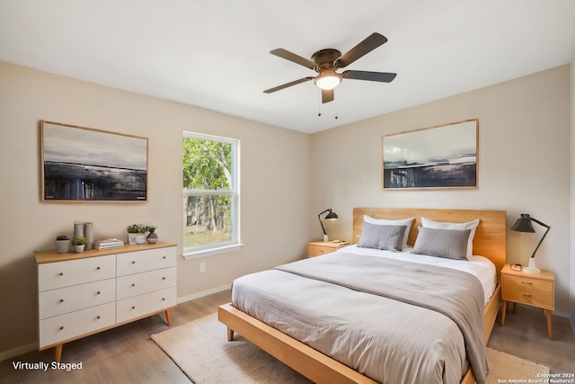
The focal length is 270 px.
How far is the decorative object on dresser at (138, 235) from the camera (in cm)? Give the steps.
Edge pixels: (127, 231), (148, 231)
Physical size ≈ 22.7 cm
Size in the image = 148 - 127 = 21 px
Distance from the camera = focal length · physical size / size in the image = 270 · 22.7 / 21 = 291.9 cm
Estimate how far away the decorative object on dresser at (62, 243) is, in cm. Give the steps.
Edge pixels: (62, 235), (62, 253)
Physical size ≈ 16.0 cm
Size in the image = 253 - 235 = 18 px
Distance from the camera = focal length · physical size / size in the image = 270 · 16.0 / 18 = 240.0 cm
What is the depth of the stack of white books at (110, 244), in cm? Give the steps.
Edge pixels: (93, 246), (123, 241)
Physical size ≈ 29.2 cm
Size in the image = √((123 - 93)² + (246 - 241)²) = 30 px
Distance from the camera = focal length · physical size / size in the image = 270 · 29.2 / 30 = 262.8 cm
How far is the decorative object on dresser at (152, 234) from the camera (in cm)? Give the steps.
Edge pixels: (152, 226), (152, 243)
Physical size ≈ 19.0 cm
Size in the image = 243 - 226 = 17 px
Distance from the camera = focal length · physical size / size in the image = 270 · 19.0 / 17 = 301.8 cm
